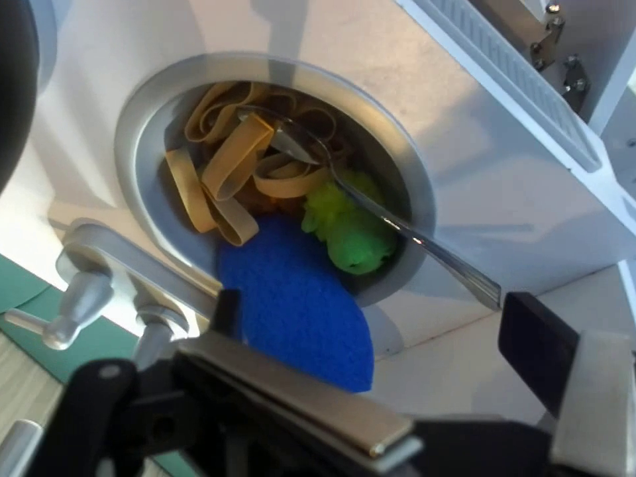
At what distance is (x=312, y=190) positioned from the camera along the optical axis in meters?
0.260

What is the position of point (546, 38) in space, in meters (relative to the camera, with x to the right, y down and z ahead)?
(0.176, -0.155, 0.392)

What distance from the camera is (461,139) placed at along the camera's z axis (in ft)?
0.646

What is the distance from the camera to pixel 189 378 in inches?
4.29

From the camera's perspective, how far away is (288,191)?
25.7 cm

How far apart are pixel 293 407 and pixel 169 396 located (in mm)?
35

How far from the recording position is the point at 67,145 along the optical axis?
24.3 centimetres

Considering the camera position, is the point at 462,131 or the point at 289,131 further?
the point at 289,131

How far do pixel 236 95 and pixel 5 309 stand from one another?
1.348 metres

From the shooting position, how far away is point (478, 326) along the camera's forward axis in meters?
0.268

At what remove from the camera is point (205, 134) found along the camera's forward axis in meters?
0.255

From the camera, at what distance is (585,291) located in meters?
0.229

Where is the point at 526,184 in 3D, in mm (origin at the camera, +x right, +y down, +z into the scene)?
(84, -22, 205)

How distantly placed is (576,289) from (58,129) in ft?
0.857

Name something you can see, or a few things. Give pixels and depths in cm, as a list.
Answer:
- little gray sink (226, 65): 19.4 cm
- metal spoon-like utensil (419, 239): 23.1 cm

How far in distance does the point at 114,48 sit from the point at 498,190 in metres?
0.172

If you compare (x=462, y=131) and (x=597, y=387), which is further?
(x=462, y=131)

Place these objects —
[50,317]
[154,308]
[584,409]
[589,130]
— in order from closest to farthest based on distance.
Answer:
[584,409] < [589,130] < [154,308] < [50,317]
